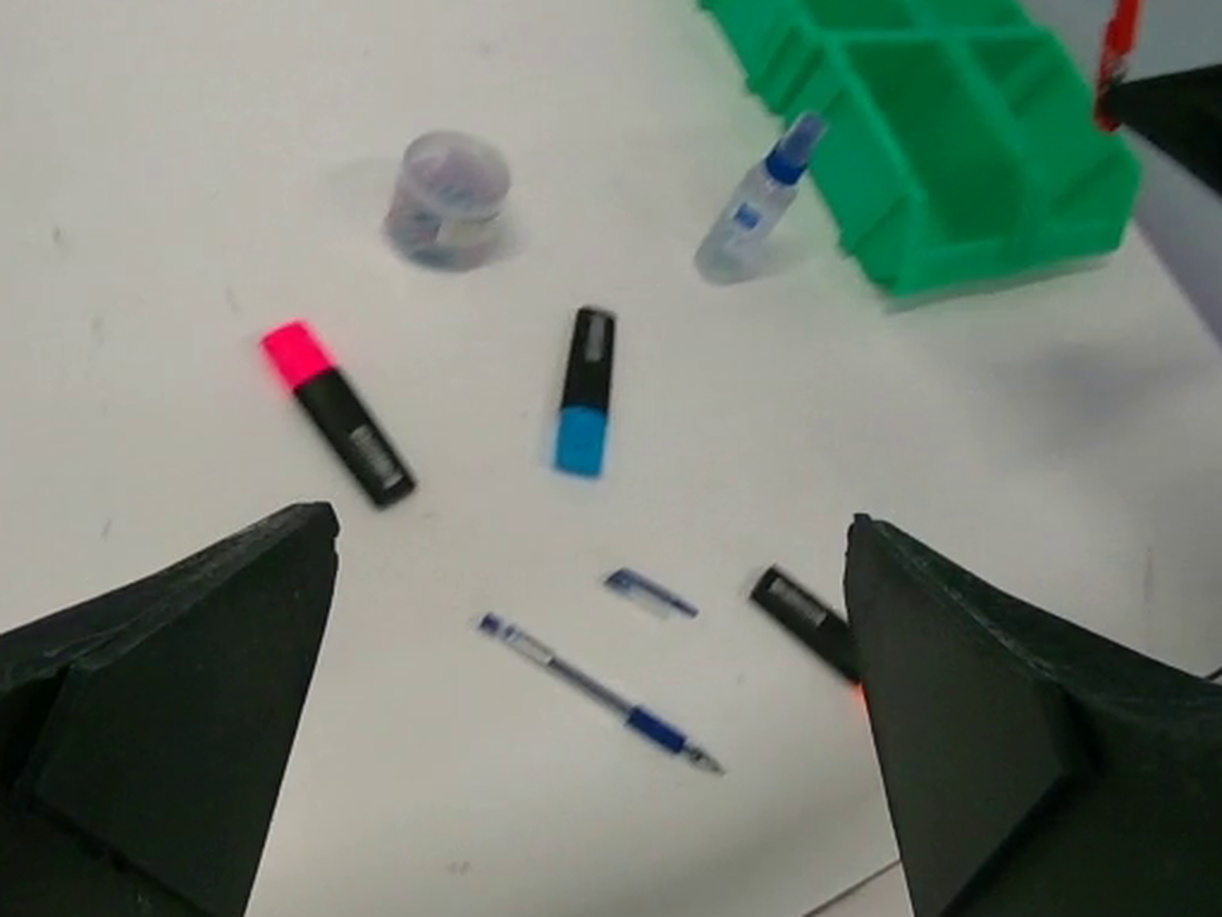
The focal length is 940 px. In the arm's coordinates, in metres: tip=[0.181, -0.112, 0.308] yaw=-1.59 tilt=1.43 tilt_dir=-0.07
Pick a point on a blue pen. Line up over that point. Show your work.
Blue pen: at (667, 739)
Going straight down, the gripper lands at: (361, 808)
Gap right in the picture ≈ 0.136 m
Gap up in the picture ≈ 0.040 m
Picture right, in the arm's axes = (cos(yaw), sin(yaw)) = (cos(-1.59), sin(-1.59)) = (-0.019, -1.000)
Picture up, in the arm's axes = (-sin(yaw), cos(yaw)) = (1.000, -0.019)
Move = gap right × picture right + gap up × picture up = 0.136 × (-0.019, -1.000) + 0.040 × (1.000, -0.019) = (0.037, -0.137) m
Goal = tip + move = (0.181, -0.112) + (0.037, -0.137) = (0.218, -0.249) m
Length of the move = √(0.037² + (-0.137)²) = 0.142 m
Lined up to begin with (within 0.02 m)? 0.142 ≥ 0.02, so no
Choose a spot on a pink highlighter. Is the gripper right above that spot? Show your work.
Pink highlighter: at (292, 347)
Going straight down, the gripper lands at: (361, 808)
Gap right in the picture ≈ -0.066 m
Gap up in the picture ≈ 0.207 m
Picture right, in the arm's axes = (cos(yaw), sin(yaw)) = (cos(-1.59), sin(-1.59)) = (-0.019, -1.000)
Picture up, in the arm's axes = (-sin(yaw), cos(yaw)) = (1.000, -0.019)
Move = gap right × picture right + gap up × picture up = -0.066 × (-0.019, -1.000) + 0.207 × (1.000, -0.019) = (0.208, 0.062) m
Goal = tip + move = (0.181, -0.112) + (0.208, 0.062) = (0.389, -0.050) m
Length of the move = √(0.208² + 0.062²) = 0.217 m
Lined up (within 0.02 m)? 0.217 ≥ 0.02, so no
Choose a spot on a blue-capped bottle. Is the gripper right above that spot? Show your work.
Blue-capped bottle: at (731, 251)
Going straight down, the gripper lands at: (361, 808)
Gap right in the picture ≈ 0.169 m
Gap up in the picture ≈ 0.325 m
Picture right, in the arm's axes = (cos(yaw), sin(yaw)) = (cos(-1.59), sin(-1.59)) = (-0.019, -1.000)
Picture up, in the arm's axes = (-sin(yaw), cos(yaw)) = (1.000, -0.019)
Move = gap right × picture right + gap up × picture up = 0.169 × (-0.019, -1.000) + 0.325 × (1.000, -0.019) = (0.322, -0.175) m
Goal = tip + move = (0.181, -0.112) + (0.322, -0.175) = (0.503, -0.287) m
Length of the move = √(0.322² + (-0.175)²) = 0.366 m
Lined up (within 0.02 m)? 0.366 ≥ 0.02, so no
